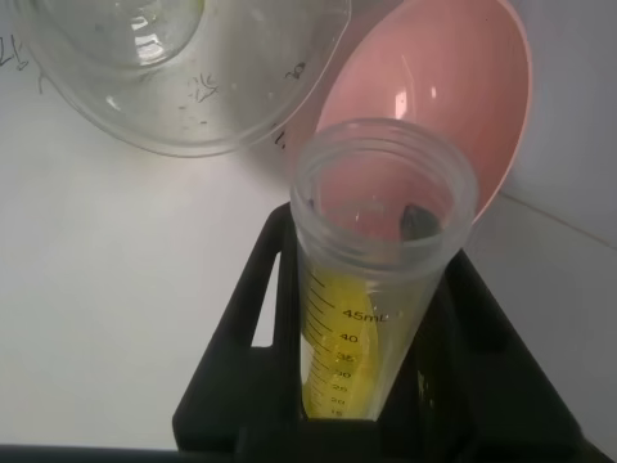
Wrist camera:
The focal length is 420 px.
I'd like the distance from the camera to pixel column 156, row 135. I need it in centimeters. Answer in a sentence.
Measured from the camera, pixel column 156, row 135 is 21.3 cm away.
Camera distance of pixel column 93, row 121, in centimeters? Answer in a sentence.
Pixel column 93, row 121 sits 19.5 cm from the camera.
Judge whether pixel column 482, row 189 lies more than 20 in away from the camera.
No
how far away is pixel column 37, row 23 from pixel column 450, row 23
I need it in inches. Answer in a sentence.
The estimated distance from pixel column 37, row 23 to pixel column 450, row 23 is 7.4 in.
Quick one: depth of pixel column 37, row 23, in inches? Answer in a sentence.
Pixel column 37, row 23 is at a depth of 6.6 in.
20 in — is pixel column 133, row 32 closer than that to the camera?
Yes
